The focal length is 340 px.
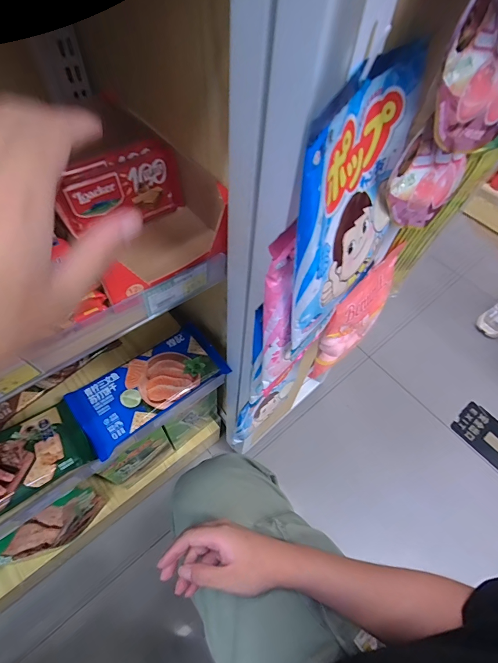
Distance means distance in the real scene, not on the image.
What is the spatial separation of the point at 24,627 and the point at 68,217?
36.98 inches

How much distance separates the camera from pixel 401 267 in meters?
0.468

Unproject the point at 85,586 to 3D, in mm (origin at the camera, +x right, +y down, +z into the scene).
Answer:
(-394, 613, 820)

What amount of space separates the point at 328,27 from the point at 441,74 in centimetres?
8.5

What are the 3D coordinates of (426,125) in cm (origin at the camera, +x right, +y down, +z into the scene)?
(11.8, -13.7, 22.5)

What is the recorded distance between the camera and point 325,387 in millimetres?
1072

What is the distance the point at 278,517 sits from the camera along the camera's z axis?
51.0 centimetres

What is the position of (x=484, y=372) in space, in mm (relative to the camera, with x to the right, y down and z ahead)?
(858, 150, 1239)

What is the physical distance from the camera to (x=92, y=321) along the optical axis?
293 mm

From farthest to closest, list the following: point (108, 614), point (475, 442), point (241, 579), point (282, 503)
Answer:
point (475, 442)
point (108, 614)
point (282, 503)
point (241, 579)

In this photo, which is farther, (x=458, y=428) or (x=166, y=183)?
(x=458, y=428)

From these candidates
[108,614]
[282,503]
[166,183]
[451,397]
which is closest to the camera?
[166,183]

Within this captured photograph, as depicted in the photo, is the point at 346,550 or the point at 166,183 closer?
the point at 166,183

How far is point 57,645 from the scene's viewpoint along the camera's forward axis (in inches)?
29.23

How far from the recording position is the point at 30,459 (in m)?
0.439

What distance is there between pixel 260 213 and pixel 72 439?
15.44 inches

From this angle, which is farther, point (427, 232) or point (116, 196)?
point (427, 232)

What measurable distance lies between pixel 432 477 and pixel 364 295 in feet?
2.917

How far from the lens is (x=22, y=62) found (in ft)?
1.225

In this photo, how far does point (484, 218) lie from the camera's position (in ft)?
5.092

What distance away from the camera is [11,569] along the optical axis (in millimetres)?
690

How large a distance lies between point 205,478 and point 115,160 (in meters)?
0.443

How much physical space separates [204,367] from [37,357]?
269mm
